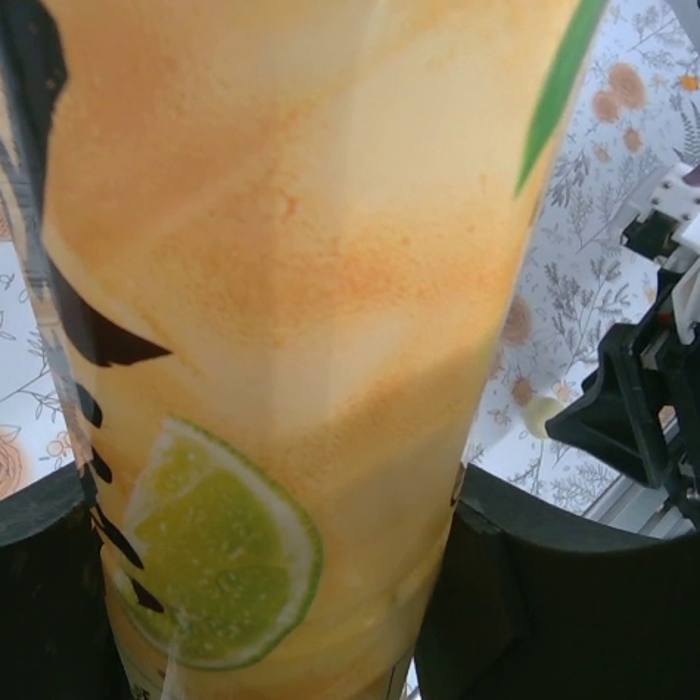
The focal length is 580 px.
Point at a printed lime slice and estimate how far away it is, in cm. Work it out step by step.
Position in the image: (227, 546)
Opposite edges: (126, 515), (311, 601)
Size in the image = sqrt((311 - 126)^2 + (601 - 515)^2) = 204 px
Actual size ≈ 2.6 cm
Depth = focal length * actual size / size in the image = 580 * 2.6 / 204 = 7.4 cm
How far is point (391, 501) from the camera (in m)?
0.072
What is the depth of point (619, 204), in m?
0.497
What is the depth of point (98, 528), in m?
0.083
